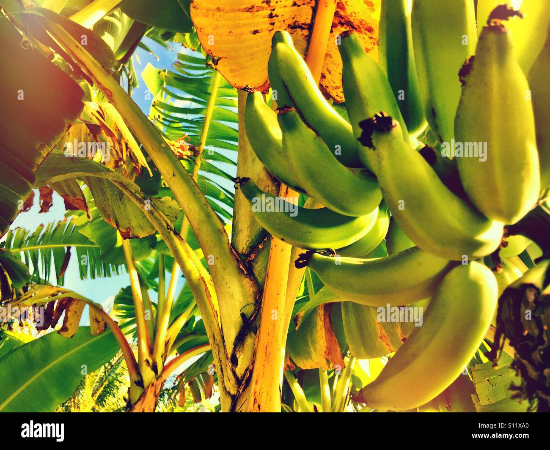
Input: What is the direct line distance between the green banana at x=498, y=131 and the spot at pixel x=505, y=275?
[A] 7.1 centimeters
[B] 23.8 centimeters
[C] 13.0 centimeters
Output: [C] 13.0 centimeters
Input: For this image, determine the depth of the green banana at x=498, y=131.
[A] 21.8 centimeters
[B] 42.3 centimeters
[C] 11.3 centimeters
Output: [B] 42.3 centimeters
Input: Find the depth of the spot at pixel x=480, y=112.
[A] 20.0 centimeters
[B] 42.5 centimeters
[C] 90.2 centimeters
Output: [B] 42.5 centimeters
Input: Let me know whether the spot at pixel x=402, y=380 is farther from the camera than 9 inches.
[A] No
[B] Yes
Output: [B] Yes
